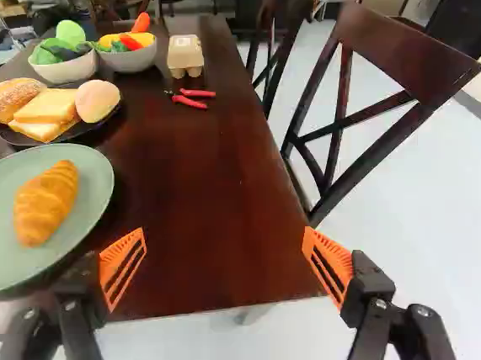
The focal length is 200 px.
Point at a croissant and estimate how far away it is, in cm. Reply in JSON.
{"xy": [45, 205], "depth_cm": 25.6}
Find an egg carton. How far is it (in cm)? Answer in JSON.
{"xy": [184, 55], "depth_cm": 49.2}
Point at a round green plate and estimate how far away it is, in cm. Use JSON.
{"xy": [88, 229], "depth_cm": 25.5}
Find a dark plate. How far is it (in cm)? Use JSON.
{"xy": [82, 129], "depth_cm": 39.0}
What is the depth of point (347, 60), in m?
0.52
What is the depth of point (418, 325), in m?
0.09
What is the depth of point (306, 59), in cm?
238.1
